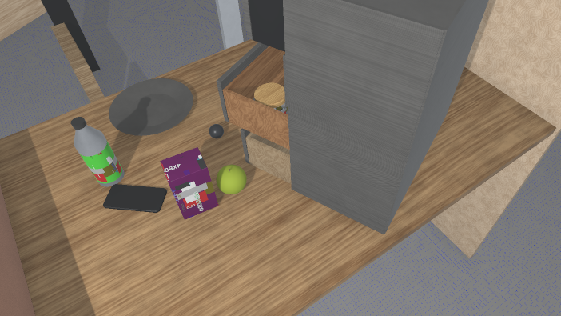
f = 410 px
Operator: Figure out whether the ball at 216,131 or the box at 190,182 is nearer the camera.
(a) the ball
(b) the box
Robot: b
Operator: So how far away from us is the spot at pixel 349,195 in this picture?
(a) 23 inches
(b) 37 inches
(c) 14 inches
Robot: b
Operator: Which one is more distant from the lens: the plate at 150,106 or the bottle at 97,153?
(a) the bottle
(b) the plate
Robot: b
Operator: Does the spot at pixel 366,121 appear deeper in the image than the spot at pixel 303,158?
(a) Yes
(b) No
Robot: b
Operator: I need to know: is the spot at pixel 36,129 nearer the camera than the spot at pixel 368,2 is?
(a) No
(b) Yes
Robot: a
